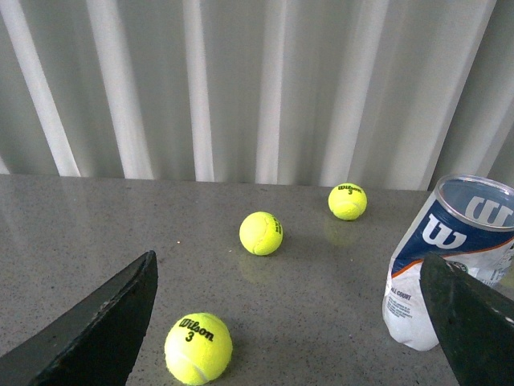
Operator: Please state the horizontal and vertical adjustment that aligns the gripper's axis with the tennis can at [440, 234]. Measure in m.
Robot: 0.158 m to the right, then 0.104 m down
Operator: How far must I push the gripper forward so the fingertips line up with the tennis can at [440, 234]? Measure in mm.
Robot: 156 mm
